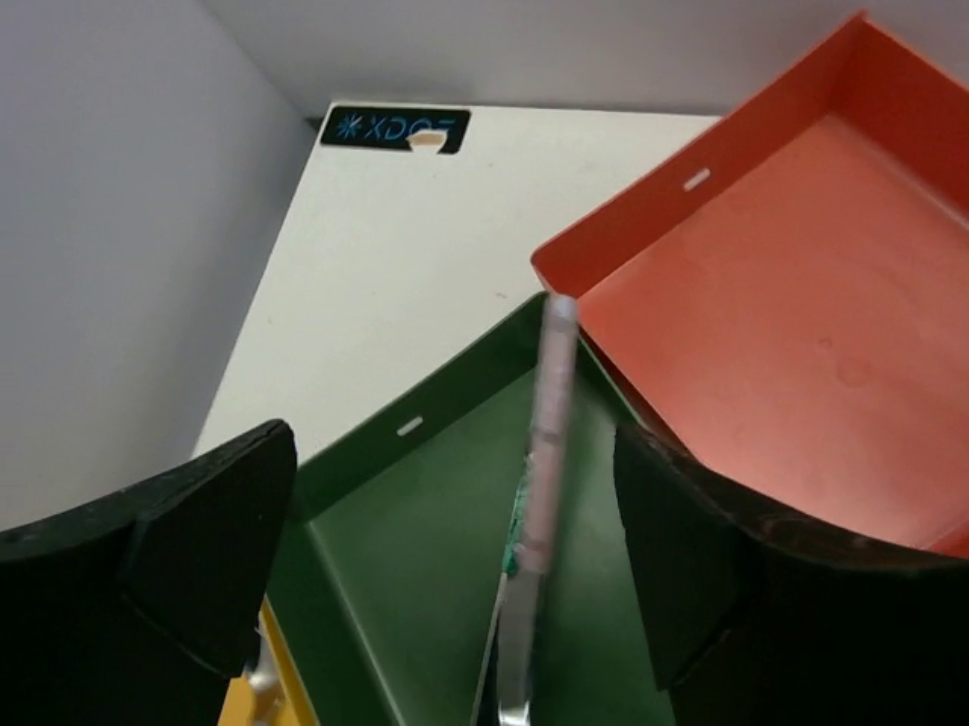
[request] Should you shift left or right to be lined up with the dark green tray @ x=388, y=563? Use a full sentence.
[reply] The side of the gripper that the dark green tray @ x=388, y=563 is on is the left.
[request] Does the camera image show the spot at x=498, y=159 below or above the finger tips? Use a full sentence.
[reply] In the camera image, the spot at x=498, y=159 is above the finger tips.
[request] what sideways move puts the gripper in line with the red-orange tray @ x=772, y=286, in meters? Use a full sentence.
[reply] In the left-right direction, the red-orange tray @ x=772, y=286 is displaced from the claw by 0.154 m to the right.
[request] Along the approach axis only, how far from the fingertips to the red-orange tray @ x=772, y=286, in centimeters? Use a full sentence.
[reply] Measured along the approach axis, the fingertips are short of the red-orange tray @ x=772, y=286 by 13.8 cm.
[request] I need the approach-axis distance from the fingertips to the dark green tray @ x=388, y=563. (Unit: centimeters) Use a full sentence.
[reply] Along the tool axis, the dark green tray @ x=388, y=563 sits beyond the tool tip by 3.7 cm.
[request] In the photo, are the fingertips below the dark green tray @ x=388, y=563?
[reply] No.
